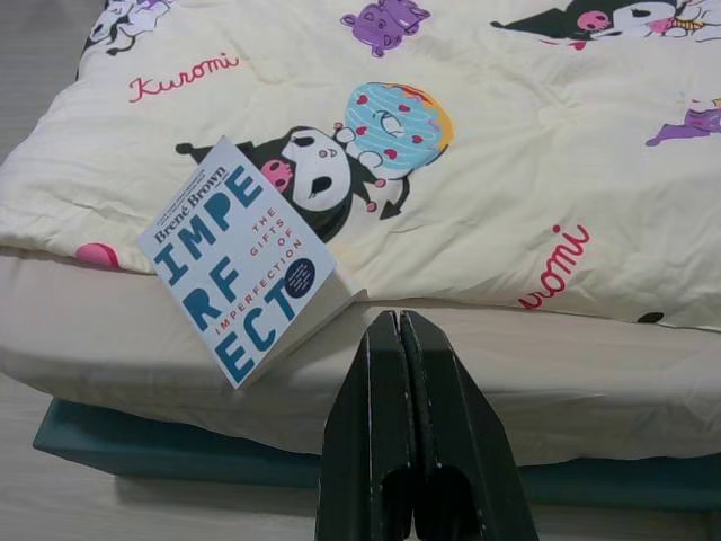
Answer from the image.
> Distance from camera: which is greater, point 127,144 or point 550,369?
Looks like point 127,144.
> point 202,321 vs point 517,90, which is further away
It's point 517,90.
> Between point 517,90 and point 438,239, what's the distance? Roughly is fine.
roughly 0.25 metres
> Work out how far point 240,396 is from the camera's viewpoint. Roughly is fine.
Estimated at 0.42 metres.
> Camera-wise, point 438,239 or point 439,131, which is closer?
Point 438,239 is nearer the lens.
